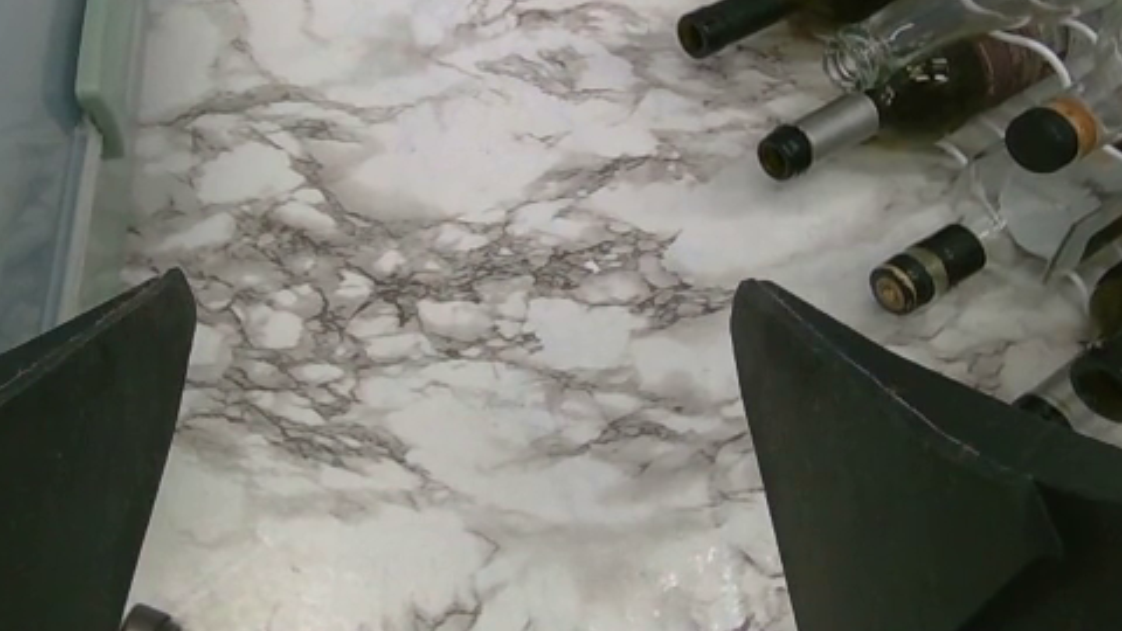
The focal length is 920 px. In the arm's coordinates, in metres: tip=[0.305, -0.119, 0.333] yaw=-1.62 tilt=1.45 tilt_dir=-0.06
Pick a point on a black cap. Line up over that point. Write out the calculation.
Black cap: at (1043, 143)
Spot straight below the gripper: (414, 608)
Gap right in the picture ≈ 0.257 m
Gap up in the picture ≈ 0.163 m
Picture right, in the arm's axes = (cos(yaw), sin(yaw)) = (cos(-1.62), sin(-1.62)) = (-0.049, -0.999)
Picture up, in the arm's axes = (-sin(yaw), cos(yaw)) = (0.999, -0.049)
Move = gap right × picture right + gap up × picture up = 0.257 × (-0.049, -0.999) + 0.163 × (0.999, -0.049) = (0.150, -0.265) m
Goal = tip + move = (0.305, -0.119) + (0.150, -0.265) = (0.455, -0.384) m
Length of the move = √(0.150² + (-0.265)²) = 0.305 m
Lined up to begin with (within 0.02 m)? 0.305 ≥ 0.02, so no
